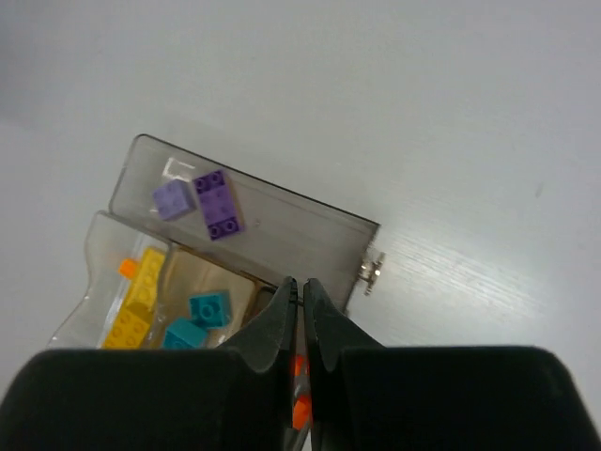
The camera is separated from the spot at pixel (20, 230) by 16 inches.
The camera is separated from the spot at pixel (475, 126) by 13 inches.
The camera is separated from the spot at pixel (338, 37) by 14 inches.
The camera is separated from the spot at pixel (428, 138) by 13 inches.
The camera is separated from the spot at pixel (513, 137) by 13 inches.
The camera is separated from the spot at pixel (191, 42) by 15 inches.
